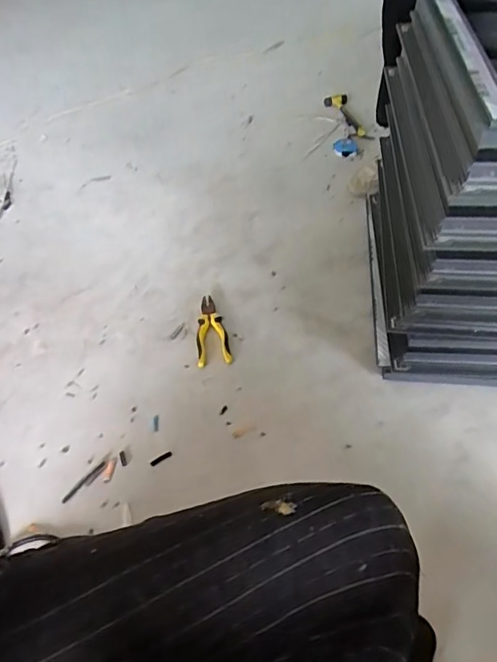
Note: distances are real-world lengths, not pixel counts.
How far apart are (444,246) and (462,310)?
0.173 meters

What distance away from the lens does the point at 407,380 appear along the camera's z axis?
0.997 m

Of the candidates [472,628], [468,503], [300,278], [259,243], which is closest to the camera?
[472,628]

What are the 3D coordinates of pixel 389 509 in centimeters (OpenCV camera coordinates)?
(9.5, 12.0, 34.6)

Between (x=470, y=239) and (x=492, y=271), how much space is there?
78 millimetres

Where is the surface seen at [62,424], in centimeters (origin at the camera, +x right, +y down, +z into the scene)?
(-35.5, 17.9, 98.3)

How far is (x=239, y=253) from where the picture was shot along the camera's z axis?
1370 mm

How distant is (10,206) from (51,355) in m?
0.535

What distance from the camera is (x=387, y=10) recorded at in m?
1.208

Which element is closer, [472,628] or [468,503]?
[472,628]

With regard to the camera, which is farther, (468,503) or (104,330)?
(104,330)

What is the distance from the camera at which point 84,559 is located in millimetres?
343

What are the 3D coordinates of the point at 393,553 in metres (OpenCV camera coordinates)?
(0.091, 0.140, 0.324)

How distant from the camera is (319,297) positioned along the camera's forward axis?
117.5cm

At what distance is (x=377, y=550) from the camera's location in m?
0.319

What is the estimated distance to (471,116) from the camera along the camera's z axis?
60.5 cm

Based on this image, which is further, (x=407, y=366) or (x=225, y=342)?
(x=225, y=342)

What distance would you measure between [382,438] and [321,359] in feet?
0.713

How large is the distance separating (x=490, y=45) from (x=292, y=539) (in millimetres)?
979

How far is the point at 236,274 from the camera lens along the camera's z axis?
127.4 cm

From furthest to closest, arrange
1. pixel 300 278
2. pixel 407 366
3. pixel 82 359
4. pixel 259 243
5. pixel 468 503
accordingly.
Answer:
pixel 259 243
pixel 300 278
pixel 82 359
pixel 407 366
pixel 468 503

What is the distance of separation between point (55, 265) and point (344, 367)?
0.735 metres

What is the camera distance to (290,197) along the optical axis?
1540 millimetres
